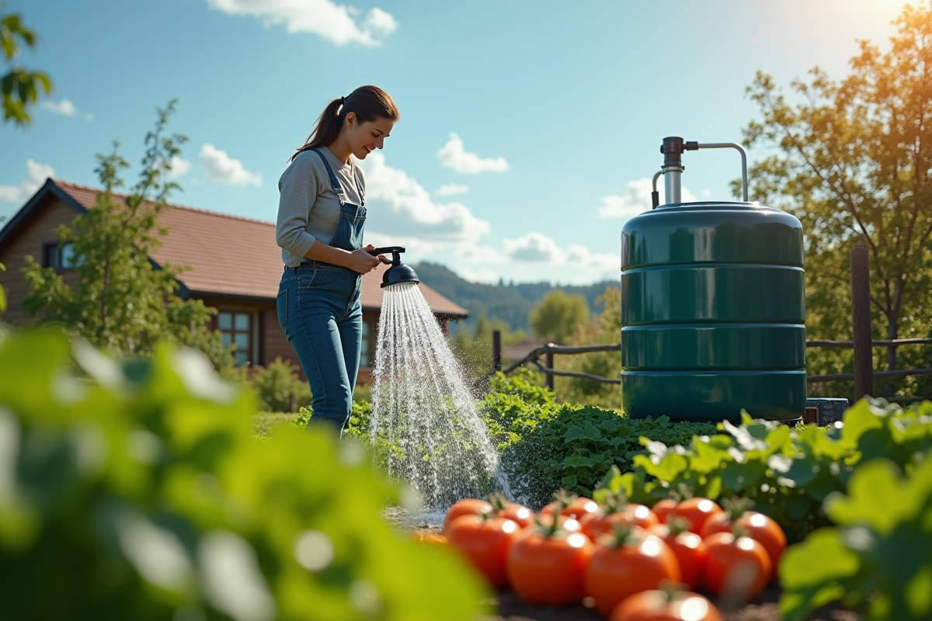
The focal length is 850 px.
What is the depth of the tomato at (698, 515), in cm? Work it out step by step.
Edge pixels: (667, 519), (722, 510)
Physical size ≈ 13.0 cm
Size in the image = √((722 − 667)² + (519 − 510)²) = 56 px
Depth = focal length × physical size / size in the image = 850 × 13.0 / 56 = 197.3 cm
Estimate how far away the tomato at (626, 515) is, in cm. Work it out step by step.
Edge pixels: (582, 531), (653, 512)
Physical size ≈ 16.5 cm
Size in the image = √((653 − 582)² + (531 − 512)²) = 73 px
Depth = focal length × physical size / size in the image = 850 × 16.5 / 73 = 192.1 cm
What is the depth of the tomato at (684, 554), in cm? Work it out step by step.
Edge pixels: (656, 524), (697, 585)
Physical size ≈ 15.2 cm
Size in the image = √((697 − 656)² + (585 − 524)²) = 73 px
Depth = focal length × physical size / size in the image = 850 × 15.2 / 73 = 177.0 cm
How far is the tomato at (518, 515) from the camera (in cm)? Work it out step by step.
Edge pixels: (503, 507), (533, 522)
Physical size ≈ 8.1 cm
Size in the image = √((533 − 503)² + (522 − 507)²) = 34 px
Depth = focal length × physical size / size in the image = 850 × 8.1 / 34 = 202.5 cm
